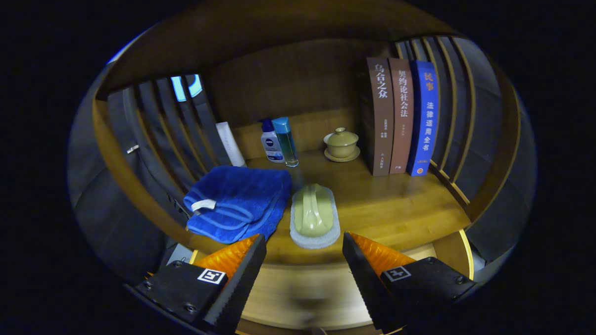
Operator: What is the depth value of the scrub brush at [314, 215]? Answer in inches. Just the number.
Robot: 8.2
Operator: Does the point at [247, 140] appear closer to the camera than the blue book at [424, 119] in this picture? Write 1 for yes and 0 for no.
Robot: 0
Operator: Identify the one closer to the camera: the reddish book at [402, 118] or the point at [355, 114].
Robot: reddish book at [402, 118]
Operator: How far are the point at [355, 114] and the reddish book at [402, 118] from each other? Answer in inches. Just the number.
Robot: 7.1
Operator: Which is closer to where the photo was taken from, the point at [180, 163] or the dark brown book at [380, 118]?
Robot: dark brown book at [380, 118]
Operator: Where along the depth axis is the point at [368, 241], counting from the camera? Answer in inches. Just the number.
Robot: 4.4
